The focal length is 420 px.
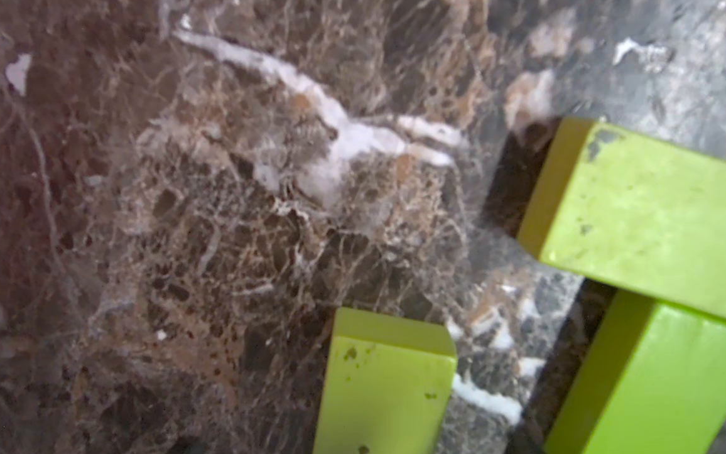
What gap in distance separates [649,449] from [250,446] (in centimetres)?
10.5

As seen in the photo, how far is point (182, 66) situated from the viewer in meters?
0.10

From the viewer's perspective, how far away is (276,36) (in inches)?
3.77

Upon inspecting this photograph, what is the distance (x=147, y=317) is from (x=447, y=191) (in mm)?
86

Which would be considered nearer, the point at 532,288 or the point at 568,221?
the point at 568,221

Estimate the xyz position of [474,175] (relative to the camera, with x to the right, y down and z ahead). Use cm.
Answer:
(2.7, -1.2, 10.3)

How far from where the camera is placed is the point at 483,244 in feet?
0.35

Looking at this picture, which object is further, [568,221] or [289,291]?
[289,291]

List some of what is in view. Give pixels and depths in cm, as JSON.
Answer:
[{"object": "lime green rectangular block", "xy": [377, 434], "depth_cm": 10.5}, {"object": "brown marble counter", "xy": [21, 179], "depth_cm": 10.5}]

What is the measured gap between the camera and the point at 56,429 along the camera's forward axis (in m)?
0.12

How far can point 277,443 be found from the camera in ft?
0.41

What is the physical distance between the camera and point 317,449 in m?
0.11

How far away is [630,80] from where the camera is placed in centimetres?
9.7

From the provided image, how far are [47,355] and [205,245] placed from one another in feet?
0.19

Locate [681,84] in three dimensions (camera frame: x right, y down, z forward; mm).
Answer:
(72, -30, 96)

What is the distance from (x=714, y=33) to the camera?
9.4 centimetres

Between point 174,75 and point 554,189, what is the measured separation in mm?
90
